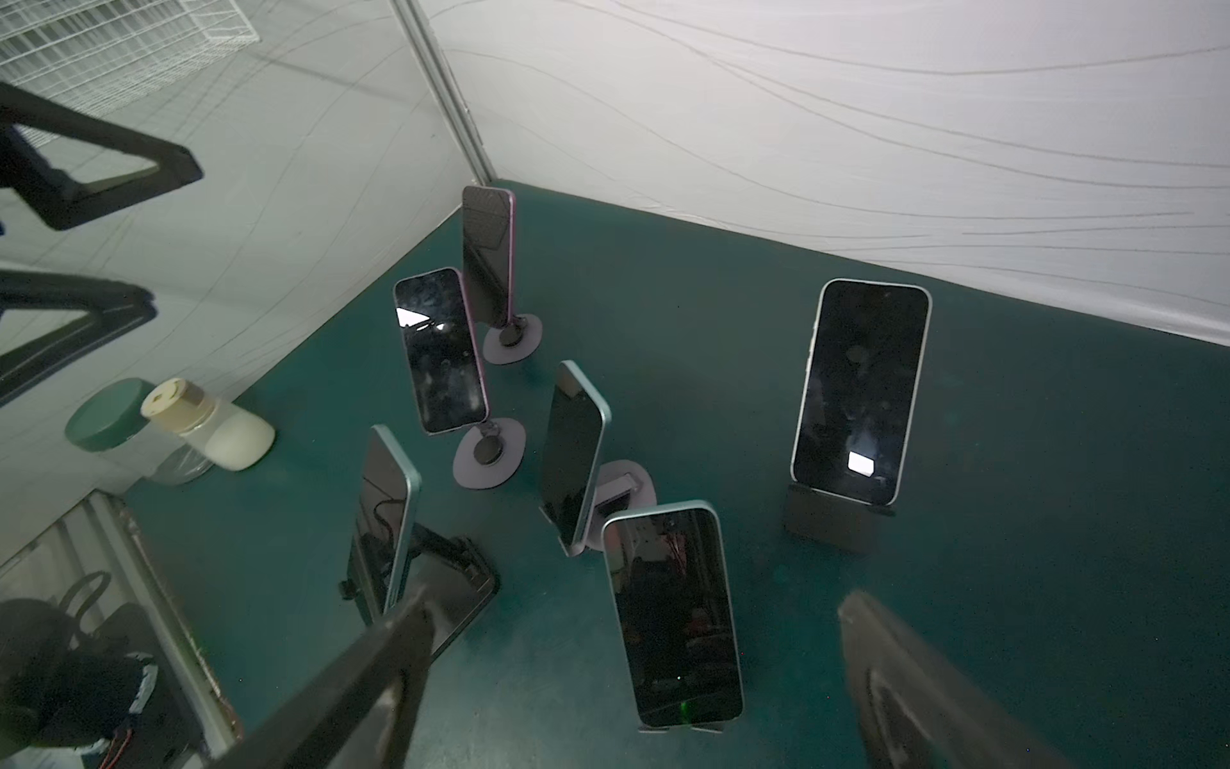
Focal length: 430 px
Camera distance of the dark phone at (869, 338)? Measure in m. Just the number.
0.31
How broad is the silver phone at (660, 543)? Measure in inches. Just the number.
3
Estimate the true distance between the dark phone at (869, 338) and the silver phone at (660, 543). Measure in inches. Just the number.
8
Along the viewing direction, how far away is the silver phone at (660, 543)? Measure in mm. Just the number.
258
